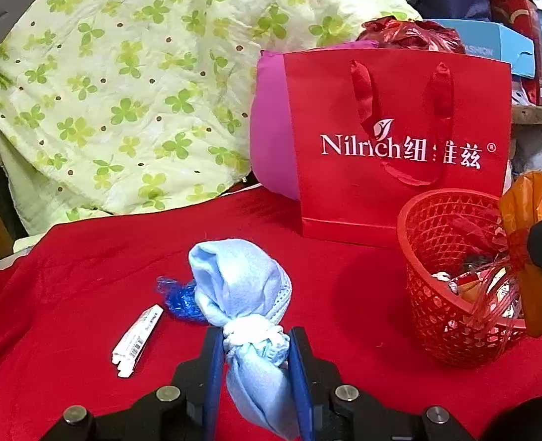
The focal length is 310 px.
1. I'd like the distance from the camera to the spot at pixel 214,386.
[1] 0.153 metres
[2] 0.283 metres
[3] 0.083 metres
3
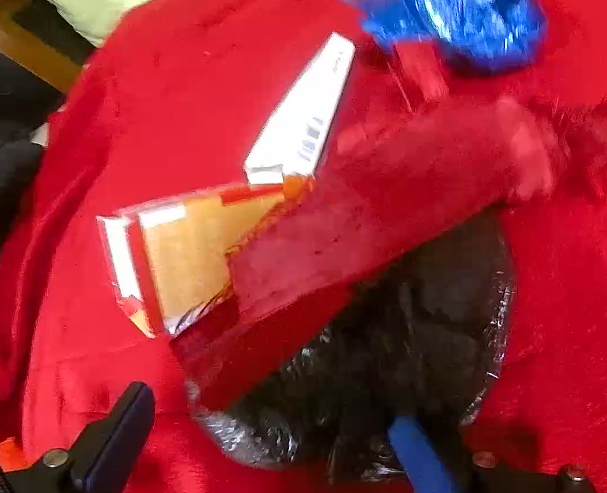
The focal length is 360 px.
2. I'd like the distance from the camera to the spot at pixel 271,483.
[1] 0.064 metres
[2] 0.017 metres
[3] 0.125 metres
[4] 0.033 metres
3
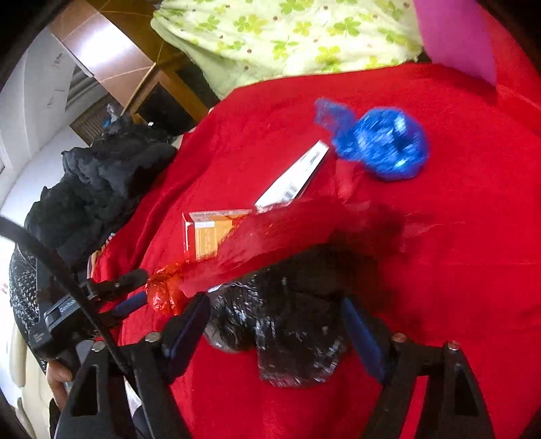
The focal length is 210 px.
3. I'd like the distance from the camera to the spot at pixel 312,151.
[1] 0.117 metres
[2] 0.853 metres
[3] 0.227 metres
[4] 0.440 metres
3
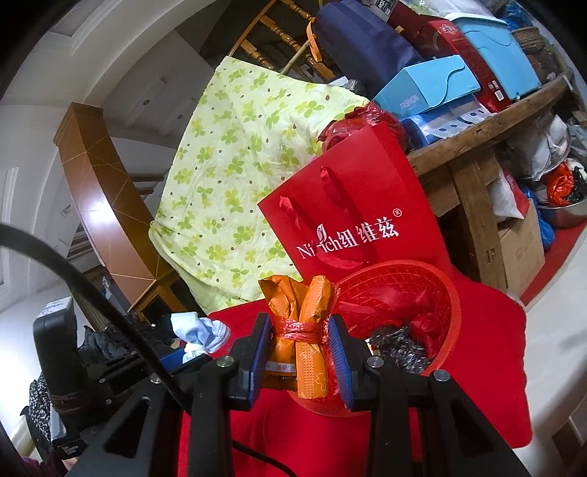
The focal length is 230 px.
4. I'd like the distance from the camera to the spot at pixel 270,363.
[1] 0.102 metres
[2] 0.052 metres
1
